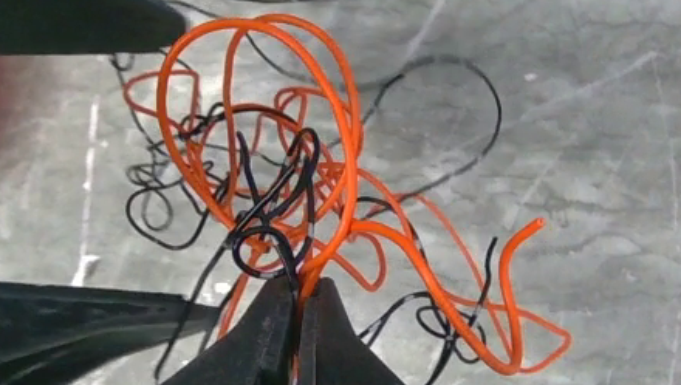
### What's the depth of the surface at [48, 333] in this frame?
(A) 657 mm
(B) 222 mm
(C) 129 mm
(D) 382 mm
C

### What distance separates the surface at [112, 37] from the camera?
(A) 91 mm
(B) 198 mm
B

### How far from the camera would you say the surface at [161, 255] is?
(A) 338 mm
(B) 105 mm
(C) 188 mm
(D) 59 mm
A

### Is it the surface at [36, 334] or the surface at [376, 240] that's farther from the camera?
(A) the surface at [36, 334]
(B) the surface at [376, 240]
B

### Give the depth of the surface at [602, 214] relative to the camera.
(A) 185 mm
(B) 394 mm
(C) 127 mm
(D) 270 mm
D

